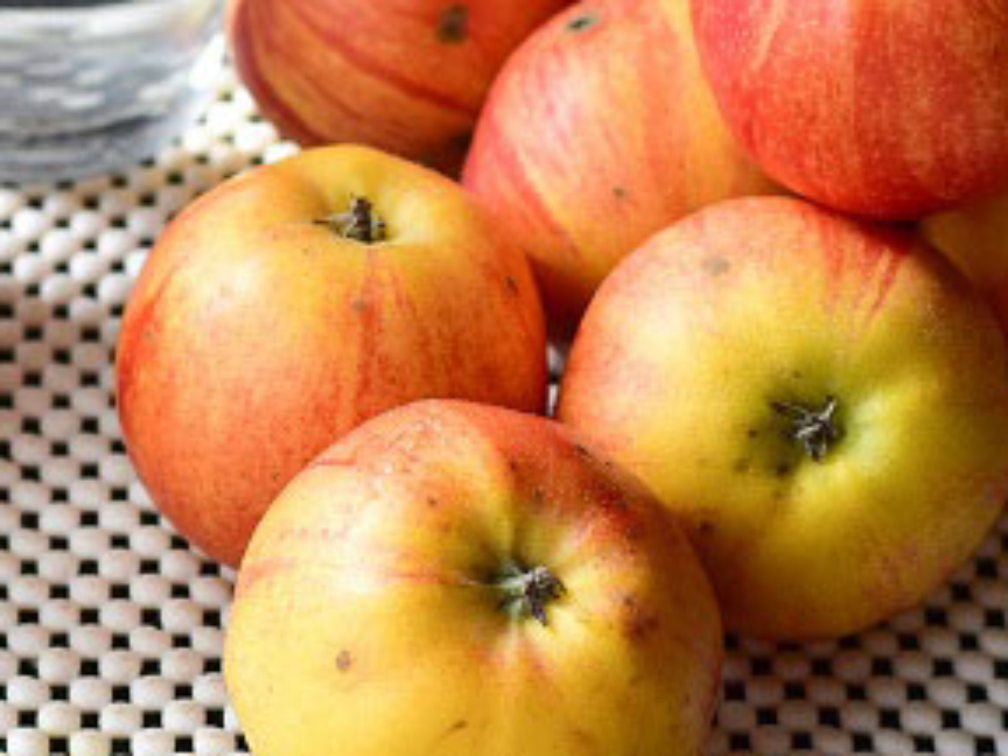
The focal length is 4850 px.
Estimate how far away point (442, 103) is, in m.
0.698
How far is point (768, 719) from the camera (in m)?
0.659
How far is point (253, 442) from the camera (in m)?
0.643
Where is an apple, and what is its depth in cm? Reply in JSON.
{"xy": [470, 649], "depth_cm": 59.8}
